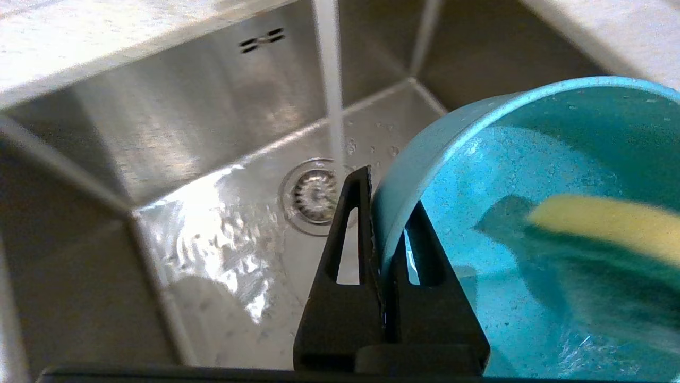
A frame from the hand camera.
Give the depth of the spot at pixel [50, 336] relative to the camera. Give it in inches. -> Its depth is about 9.1 in.
Need the closer of the spot at pixel [279, 183] and the spot at pixel [212, 68] to the camera. -> The spot at pixel [212, 68] is closest.
Please tell me the depth of the spot at pixel [273, 135] as seen from the camera. Give it in inches. -> Close to 19.4 in.
Is the spot at pixel [69, 146] more in the foreground than the spot at pixel [70, 290]? -> no
how far away is the spot at pixel [228, 39] from the camera in this shot
Give it in inches. -> Estimated at 13.3 in.
Tell me the distance between the spot at pixel [70, 290] and the spot at pixel [273, 135]. Give it in inches. -> Around 11.7 in.
